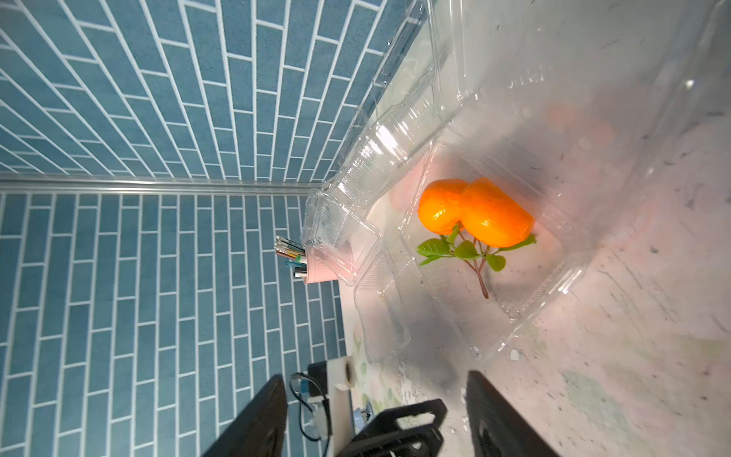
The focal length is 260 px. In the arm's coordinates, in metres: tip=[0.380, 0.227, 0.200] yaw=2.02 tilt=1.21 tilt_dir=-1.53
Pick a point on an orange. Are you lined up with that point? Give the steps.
Orange: at (440, 197)
Spot straight below the gripper: (643, 312)
Offset right in the image ≈ -0.123 m
Offset up in the image ≈ 0.072 m
Image right, in the arm's axes = (cos(yaw), sin(yaw)) = (cos(2.02), sin(2.02)) = (-0.434, 0.901)
Image up, in the arm's axes = (-sin(yaw), cos(yaw)) = (-0.901, -0.434)
Move = offset right * image right + offset up * image up = -0.123 * (-0.434, 0.901) + 0.072 * (-0.901, -0.434) = (-0.011, -0.142) m
Target = tip + move = (0.380, 0.227) + (-0.011, -0.142) = (0.369, 0.085) m
Length of the move = sqrt((-0.011)^2 + (-0.142)^2) = 0.142 m
Lined up (within 0.02 m)? 0.142 >= 0.02, so no
